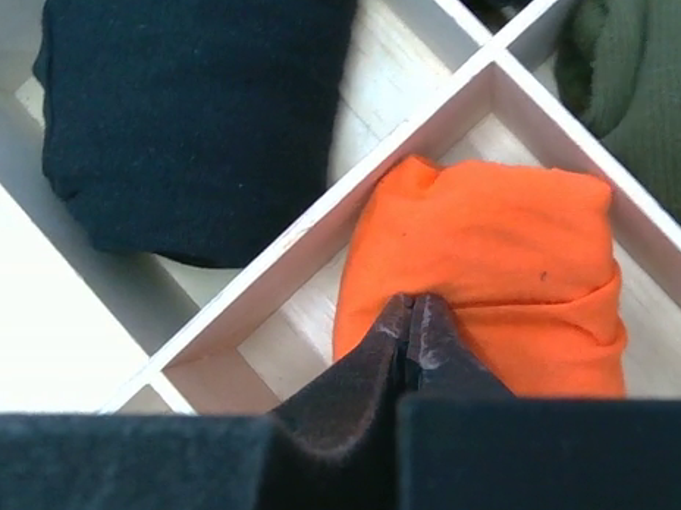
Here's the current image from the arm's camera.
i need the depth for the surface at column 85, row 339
Depth: 20.8 centimeters.
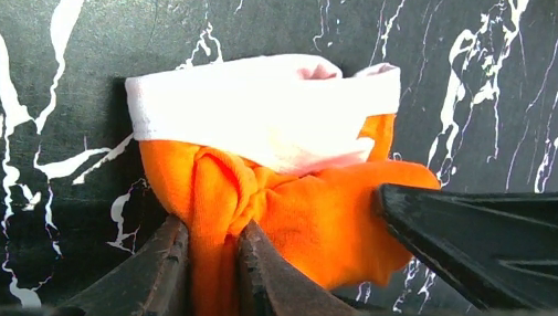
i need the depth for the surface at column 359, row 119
Depth: 18.0 centimeters.
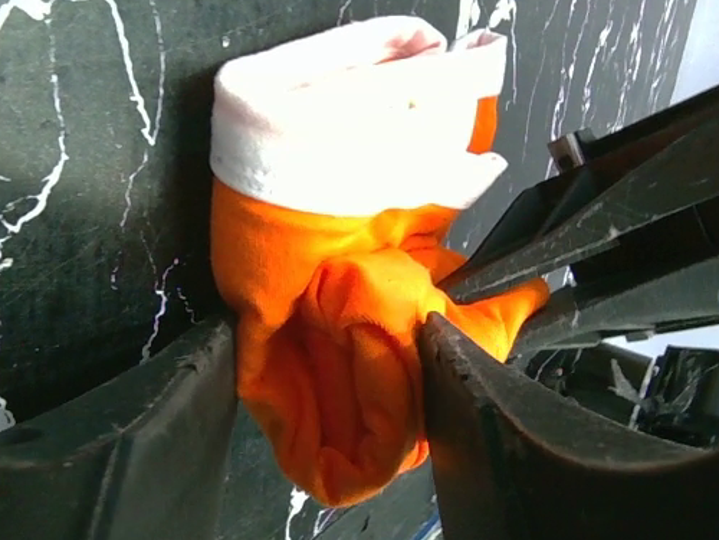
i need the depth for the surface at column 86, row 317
Depth: 11.6 centimeters.
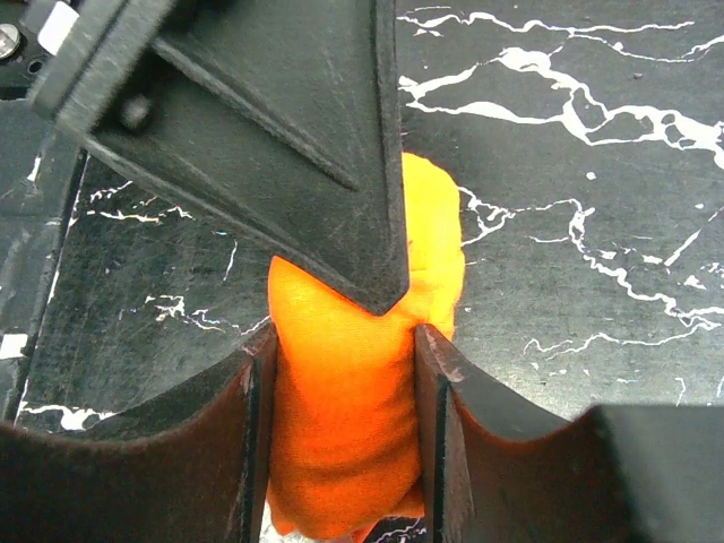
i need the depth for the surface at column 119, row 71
Depth: 8.3 centimeters.
